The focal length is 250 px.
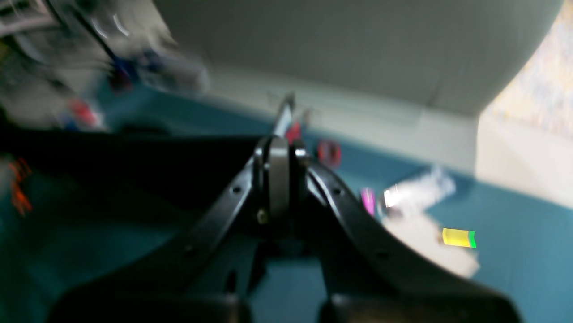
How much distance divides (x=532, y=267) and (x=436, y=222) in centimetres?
15.7

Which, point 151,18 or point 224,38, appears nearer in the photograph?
point 224,38

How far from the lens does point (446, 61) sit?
404 mm

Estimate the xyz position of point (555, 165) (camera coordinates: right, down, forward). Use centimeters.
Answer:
(52.2, 0.8, 46.8)

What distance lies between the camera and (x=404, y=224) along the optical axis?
0.447m

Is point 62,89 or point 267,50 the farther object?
point 62,89

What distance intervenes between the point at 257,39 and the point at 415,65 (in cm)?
32.2

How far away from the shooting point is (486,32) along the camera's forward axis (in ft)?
1.126

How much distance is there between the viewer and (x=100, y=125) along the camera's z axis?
0.628m

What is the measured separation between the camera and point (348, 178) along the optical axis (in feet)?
1.643

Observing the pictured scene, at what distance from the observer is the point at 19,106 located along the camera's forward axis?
0.686 m

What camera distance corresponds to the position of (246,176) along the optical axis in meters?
0.091

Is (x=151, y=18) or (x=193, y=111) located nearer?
(x=193, y=111)

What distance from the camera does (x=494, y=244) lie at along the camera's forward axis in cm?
42.0

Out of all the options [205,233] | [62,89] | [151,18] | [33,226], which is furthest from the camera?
[151,18]

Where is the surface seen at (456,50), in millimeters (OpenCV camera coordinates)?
(267, -174, 382)

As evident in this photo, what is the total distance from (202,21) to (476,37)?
524 millimetres

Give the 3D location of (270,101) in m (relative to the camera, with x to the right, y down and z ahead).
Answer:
(-0.040, -0.152, 0.615)

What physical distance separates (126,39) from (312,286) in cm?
96.9

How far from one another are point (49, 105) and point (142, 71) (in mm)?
282

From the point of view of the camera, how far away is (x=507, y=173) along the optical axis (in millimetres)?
471

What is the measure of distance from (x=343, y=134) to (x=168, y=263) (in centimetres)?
52.3

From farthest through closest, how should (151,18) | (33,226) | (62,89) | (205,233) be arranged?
(151,18) > (62,89) > (33,226) > (205,233)
